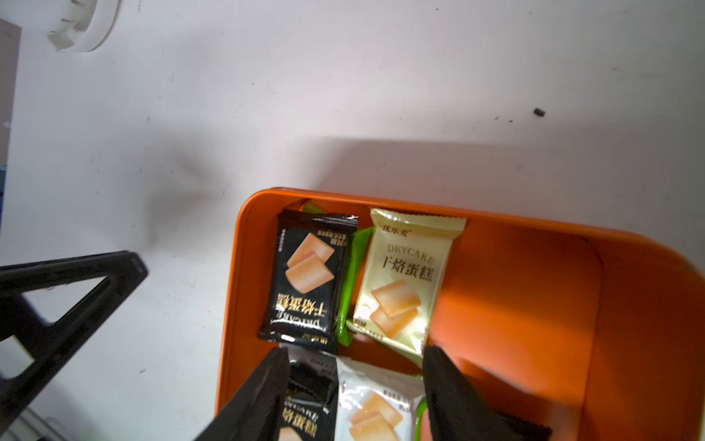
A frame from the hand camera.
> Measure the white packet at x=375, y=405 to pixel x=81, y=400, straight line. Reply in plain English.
As the crow flies, the white packet at x=375, y=405 to pixel x=81, y=400 is 33.5 centimeters.
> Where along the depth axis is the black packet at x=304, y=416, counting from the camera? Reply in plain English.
Measured from the camera, the black packet at x=304, y=416 is 14.3 centimeters away.
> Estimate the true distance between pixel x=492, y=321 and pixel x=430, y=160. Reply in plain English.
The vector from pixel x=492, y=321 to pixel x=430, y=160 has a length of 9.5 centimeters.
